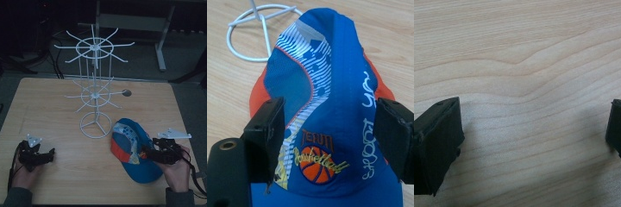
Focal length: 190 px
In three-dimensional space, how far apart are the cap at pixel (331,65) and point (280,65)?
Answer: 9.1 cm
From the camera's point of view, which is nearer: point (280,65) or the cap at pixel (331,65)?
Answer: the cap at pixel (331,65)
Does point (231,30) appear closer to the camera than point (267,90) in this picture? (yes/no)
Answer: no
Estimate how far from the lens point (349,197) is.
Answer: 15.4 cm
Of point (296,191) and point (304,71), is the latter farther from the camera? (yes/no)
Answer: yes
